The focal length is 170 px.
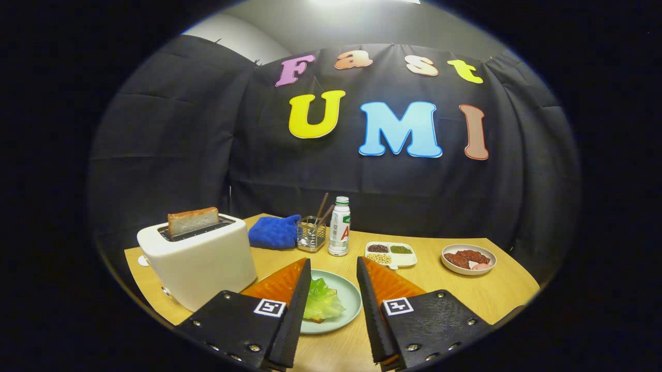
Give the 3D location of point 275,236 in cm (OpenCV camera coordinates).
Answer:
(-19.7, 16.4, 50.9)

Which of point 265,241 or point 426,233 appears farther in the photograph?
point 426,233

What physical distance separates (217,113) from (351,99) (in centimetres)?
84.7

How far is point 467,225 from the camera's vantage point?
590 millimetres

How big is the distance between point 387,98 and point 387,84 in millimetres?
104

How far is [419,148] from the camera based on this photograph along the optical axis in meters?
0.62

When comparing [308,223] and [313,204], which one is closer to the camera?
[308,223]

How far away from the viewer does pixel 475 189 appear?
1.846ft

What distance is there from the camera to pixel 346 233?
0.49 metres

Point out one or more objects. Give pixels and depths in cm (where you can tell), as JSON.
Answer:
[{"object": "bottle", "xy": [339, 226], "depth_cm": 48.0}, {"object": "leafy greens", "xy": [320, 302], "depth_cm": 24.0}, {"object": "blue mitt", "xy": [274, 232], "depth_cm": 52.4}, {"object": "wire holder", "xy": [312, 233]}, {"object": "white toaster", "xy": [199, 261]}, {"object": "table", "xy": [496, 294]}]

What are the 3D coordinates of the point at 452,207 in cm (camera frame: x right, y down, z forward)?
(50.5, 7.5, 60.7)

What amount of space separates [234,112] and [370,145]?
97.5 cm

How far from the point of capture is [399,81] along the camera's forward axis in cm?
61.1

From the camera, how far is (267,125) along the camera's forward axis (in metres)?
0.86

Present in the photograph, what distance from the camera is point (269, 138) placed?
85.9 cm

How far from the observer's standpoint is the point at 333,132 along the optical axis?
2.448ft

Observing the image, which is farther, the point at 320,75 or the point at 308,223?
the point at 320,75

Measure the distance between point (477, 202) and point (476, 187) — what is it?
81mm
